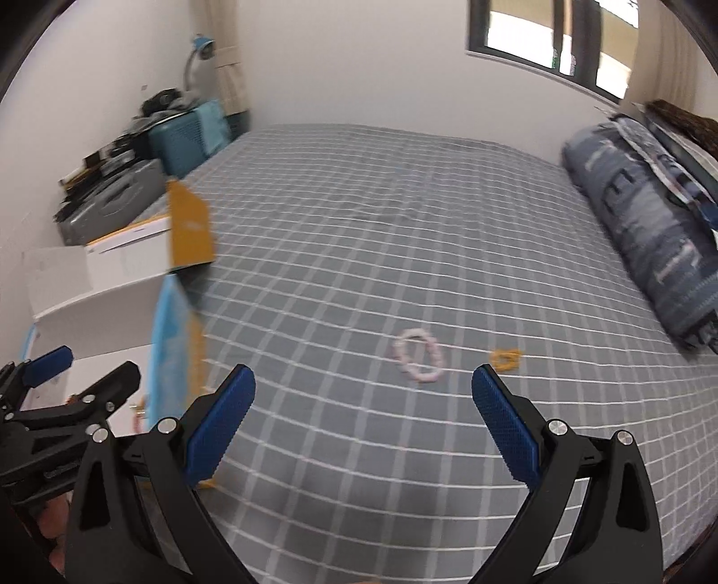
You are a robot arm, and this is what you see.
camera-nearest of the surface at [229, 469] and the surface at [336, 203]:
The surface at [229, 469].
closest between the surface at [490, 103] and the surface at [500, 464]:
The surface at [500, 464].
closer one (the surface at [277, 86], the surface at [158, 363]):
The surface at [158, 363].
